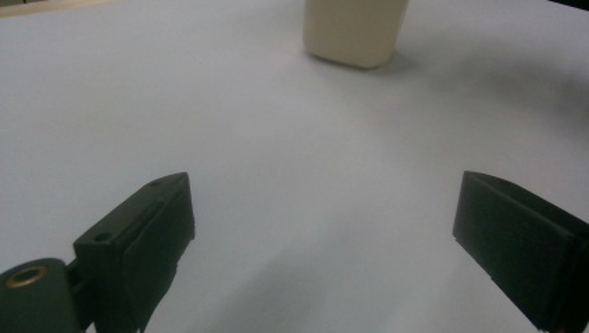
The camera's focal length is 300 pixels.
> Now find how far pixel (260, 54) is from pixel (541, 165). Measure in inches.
about 9.4 in
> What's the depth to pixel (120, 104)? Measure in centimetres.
about 21.6 cm
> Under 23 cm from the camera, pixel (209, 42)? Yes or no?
no
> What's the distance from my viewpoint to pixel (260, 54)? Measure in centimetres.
about 27.8 cm
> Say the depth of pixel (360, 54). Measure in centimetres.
about 25.7 cm
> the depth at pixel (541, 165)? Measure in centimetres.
about 20.6 cm
